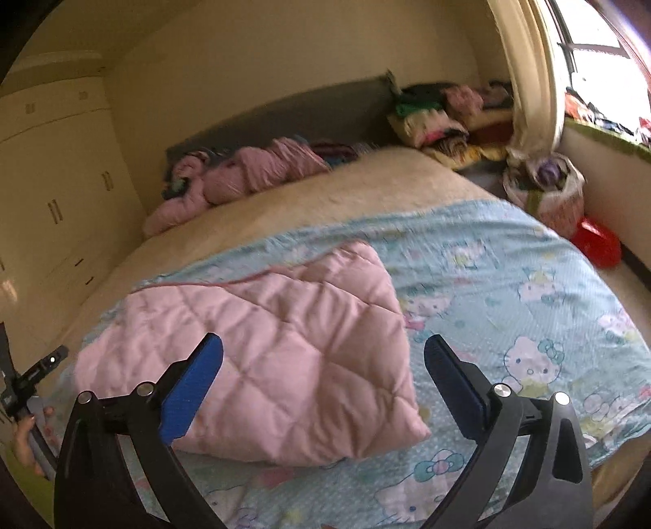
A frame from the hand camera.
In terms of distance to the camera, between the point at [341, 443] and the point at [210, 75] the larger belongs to the point at [210, 75].
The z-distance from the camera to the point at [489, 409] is 0.056 m.
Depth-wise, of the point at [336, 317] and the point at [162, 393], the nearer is the point at [162, 393].
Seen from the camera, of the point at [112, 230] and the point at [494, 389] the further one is the point at [112, 230].
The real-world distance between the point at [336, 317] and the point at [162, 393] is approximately 0.221 m.
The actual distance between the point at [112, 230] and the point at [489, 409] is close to 2.976 m.
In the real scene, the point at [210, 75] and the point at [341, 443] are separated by 2.710 m, point to point.
